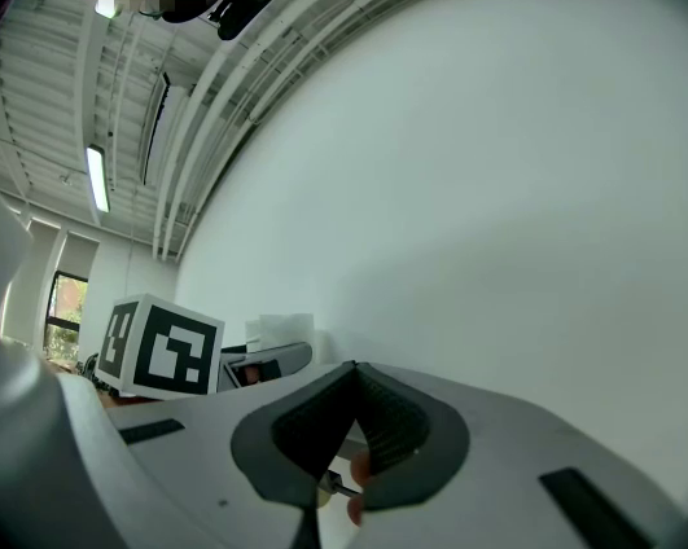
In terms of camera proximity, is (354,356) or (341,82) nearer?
(354,356)

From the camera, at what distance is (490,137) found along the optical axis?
0.178m

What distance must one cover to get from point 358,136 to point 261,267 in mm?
390

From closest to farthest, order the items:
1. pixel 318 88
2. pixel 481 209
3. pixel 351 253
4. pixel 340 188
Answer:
1. pixel 481 209
2. pixel 351 253
3. pixel 340 188
4. pixel 318 88

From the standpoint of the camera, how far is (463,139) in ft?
0.667

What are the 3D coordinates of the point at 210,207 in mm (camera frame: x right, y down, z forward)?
(-1284, -621, 1618)

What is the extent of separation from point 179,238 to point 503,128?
3.598m

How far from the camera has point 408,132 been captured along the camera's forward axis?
0.881 ft

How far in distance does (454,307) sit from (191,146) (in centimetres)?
204.4

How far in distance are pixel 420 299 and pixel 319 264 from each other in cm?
18.5

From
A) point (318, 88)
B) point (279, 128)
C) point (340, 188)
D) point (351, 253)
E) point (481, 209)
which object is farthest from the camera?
point (279, 128)

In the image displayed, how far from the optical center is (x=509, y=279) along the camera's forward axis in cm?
15.0

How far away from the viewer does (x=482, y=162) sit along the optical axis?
183mm

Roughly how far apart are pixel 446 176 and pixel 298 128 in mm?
662

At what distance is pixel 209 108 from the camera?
103.5 centimetres

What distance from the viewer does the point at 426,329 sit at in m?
0.195

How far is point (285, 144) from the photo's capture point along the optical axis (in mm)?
651

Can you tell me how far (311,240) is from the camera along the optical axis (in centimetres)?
36.6

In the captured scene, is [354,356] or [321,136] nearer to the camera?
[354,356]

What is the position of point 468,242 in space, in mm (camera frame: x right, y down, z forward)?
(132, -33, 183)

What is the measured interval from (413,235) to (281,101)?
59.53 inches

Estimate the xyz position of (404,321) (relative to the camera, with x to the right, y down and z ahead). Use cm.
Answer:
(6.9, 5.4, 21.4)

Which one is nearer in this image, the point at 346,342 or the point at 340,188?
the point at 346,342
